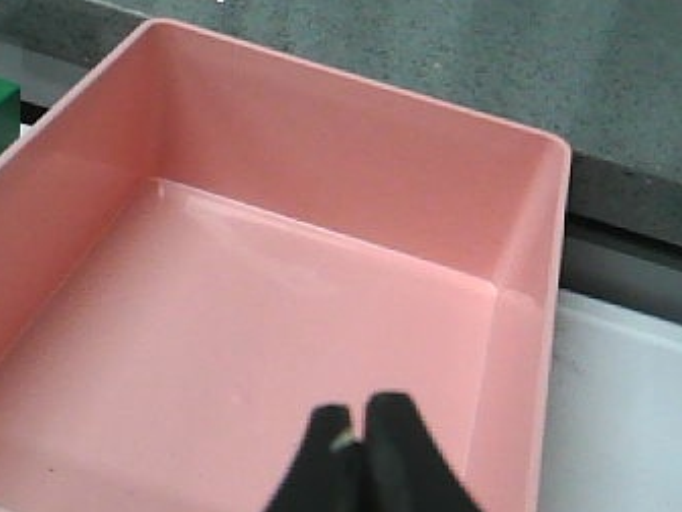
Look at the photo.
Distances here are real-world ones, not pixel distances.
Between the point at (674,338) and the point at (528,238), the distance is 12 centimeters.
The distance between the camera and the point at (70,265) comes out to 50 centimeters.
In this image, the depth of the point at (674,338) is roughly 58 centimeters.
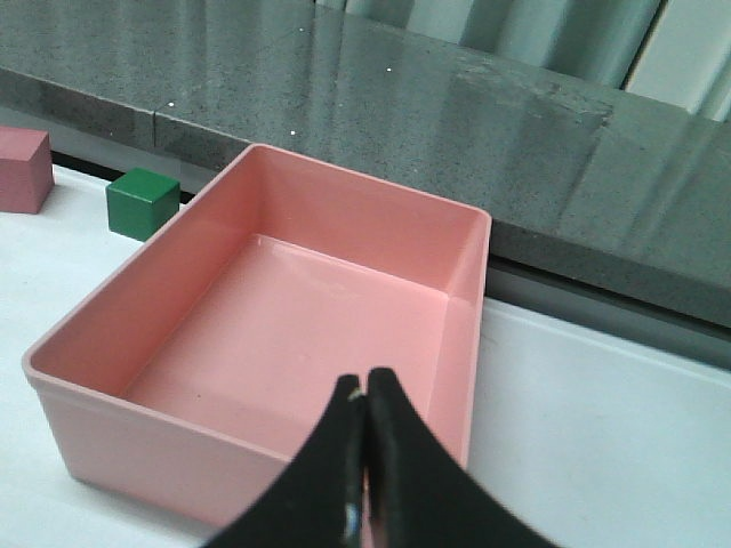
Between the point at (591,433) and the point at (377,137), the distance is 37 centimeters.
The distance between the camera and the point at (676,308) comes out to 55 centimeters.
In this image, the depth of the point at (239,385) is roughly 43 centimeters.
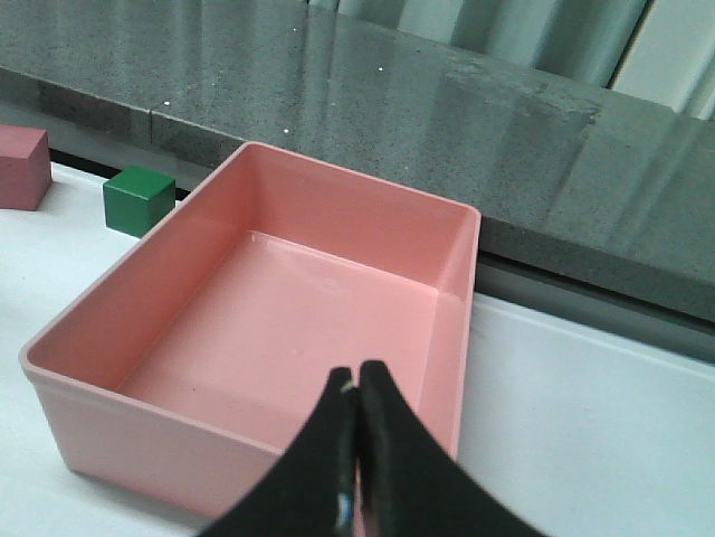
Between the point at (603,170) and the point at (287,55), the distance is 46 centimeters.
The distance between the camera and the point at (530,244) comes out to 54 centimeters.
In this image, the depth of the point at (603,170) is roughly 71 centimeters.
